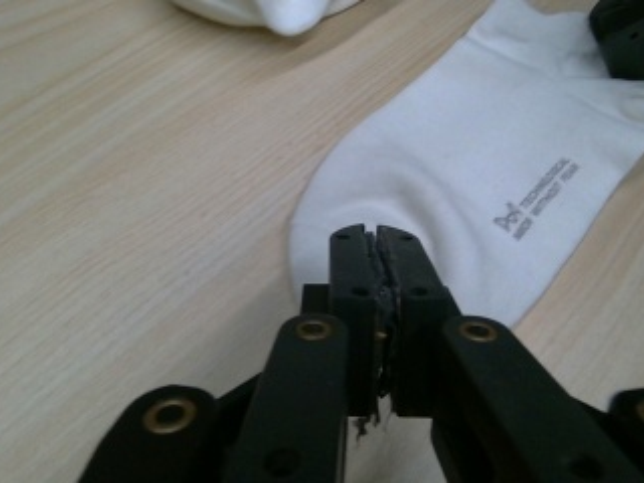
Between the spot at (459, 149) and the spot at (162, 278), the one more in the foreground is the spot at (162, 278).
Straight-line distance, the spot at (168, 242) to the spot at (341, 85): 3.4 inches.
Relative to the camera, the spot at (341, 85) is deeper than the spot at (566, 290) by 1.2 inches.
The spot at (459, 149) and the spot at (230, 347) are 4.1 inches apart.
